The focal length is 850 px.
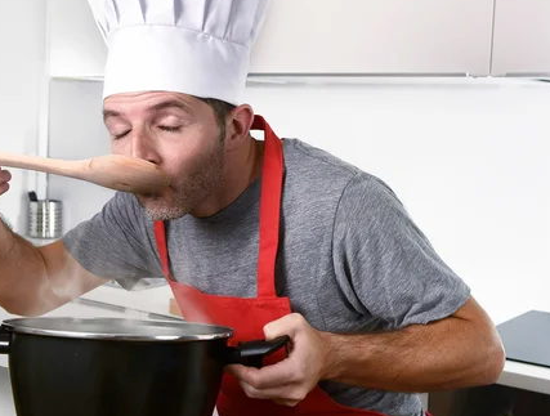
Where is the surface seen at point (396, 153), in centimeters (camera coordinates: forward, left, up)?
(234, -33, 15)

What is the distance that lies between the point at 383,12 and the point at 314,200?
3.30 feet

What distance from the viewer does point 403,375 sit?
38.5 inches

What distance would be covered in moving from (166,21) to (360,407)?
1.86 ft

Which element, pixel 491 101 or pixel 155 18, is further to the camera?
pixel 491 101

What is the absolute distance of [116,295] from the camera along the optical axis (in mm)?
2339

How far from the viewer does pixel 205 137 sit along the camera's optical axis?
1.04m

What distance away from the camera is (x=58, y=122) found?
300cm

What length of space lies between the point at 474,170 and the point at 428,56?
414 millimetres

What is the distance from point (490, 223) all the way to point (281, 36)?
2.38ft

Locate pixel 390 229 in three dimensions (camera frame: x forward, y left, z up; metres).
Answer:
(1.06, -0.14, -0.03)

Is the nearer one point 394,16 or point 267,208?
point 267,208

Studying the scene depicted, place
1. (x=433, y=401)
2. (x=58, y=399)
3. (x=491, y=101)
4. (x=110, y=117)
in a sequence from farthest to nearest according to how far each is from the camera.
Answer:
1. (x=491, y=101)
2. (x=433, y=401)
3. (x=110, y=117)
4. (x=58, y=399)

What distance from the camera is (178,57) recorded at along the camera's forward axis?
1.07 meters

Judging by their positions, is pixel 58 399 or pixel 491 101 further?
pixel 491 101

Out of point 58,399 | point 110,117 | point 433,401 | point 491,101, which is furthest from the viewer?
point 491,101

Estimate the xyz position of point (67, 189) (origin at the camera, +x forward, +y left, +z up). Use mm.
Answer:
(3023, 743, 65)

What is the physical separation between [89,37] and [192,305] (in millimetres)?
1709

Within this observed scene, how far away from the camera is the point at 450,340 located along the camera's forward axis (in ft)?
3.29

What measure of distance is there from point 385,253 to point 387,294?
0.17ft

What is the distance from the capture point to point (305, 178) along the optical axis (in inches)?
45.1

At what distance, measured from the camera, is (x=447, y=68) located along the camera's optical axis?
76.0 inches

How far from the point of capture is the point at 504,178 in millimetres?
2195
